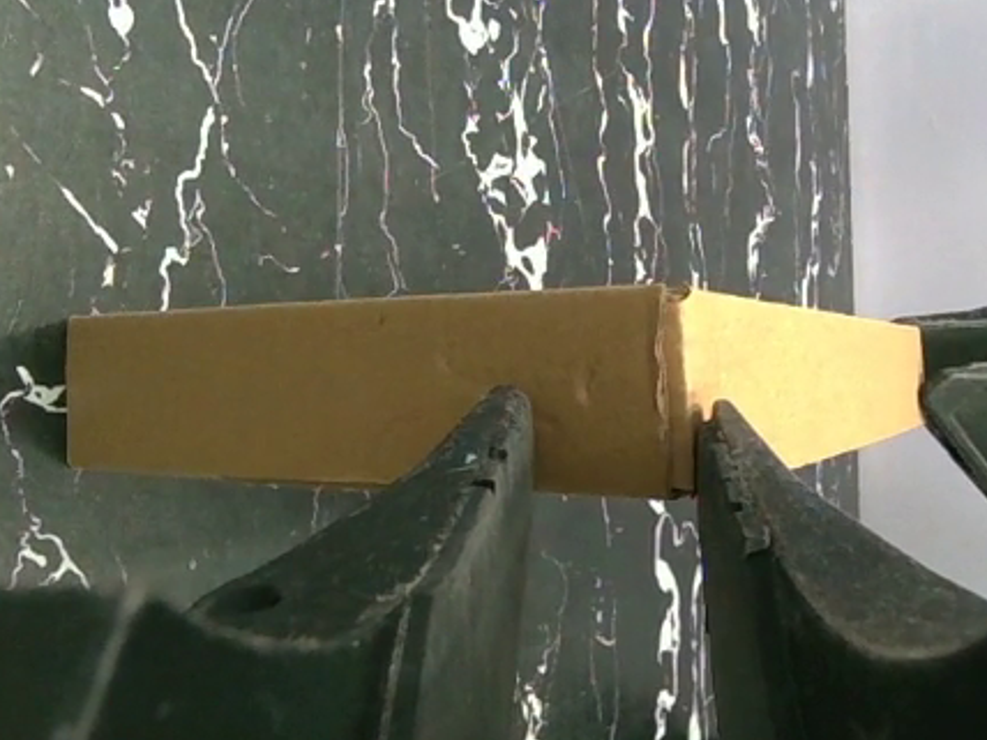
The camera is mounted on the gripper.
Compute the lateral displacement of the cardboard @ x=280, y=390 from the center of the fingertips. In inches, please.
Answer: 2.2 inches left
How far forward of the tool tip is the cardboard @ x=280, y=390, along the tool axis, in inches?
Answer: 0.5 inches
